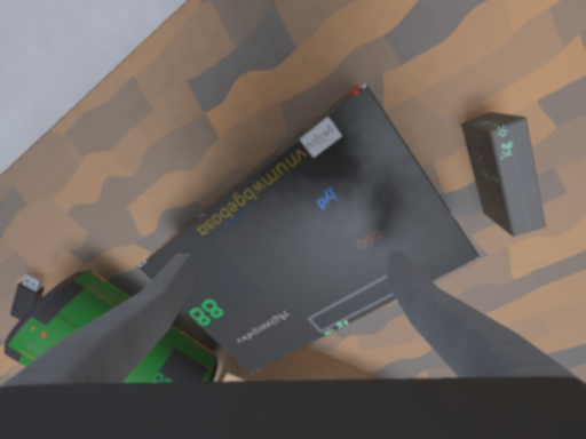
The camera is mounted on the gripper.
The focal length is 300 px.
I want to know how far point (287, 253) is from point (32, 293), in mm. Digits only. 222
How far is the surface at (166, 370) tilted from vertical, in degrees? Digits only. 25
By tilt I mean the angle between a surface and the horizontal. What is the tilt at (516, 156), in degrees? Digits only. 0
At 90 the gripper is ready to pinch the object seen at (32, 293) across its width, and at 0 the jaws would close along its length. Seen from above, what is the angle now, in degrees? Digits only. 57
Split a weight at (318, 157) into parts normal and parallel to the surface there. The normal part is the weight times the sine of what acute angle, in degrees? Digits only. 90
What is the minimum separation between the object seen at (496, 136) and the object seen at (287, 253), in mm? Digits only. 21
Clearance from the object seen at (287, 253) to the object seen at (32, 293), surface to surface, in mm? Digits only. 125
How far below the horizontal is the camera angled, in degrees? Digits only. 66
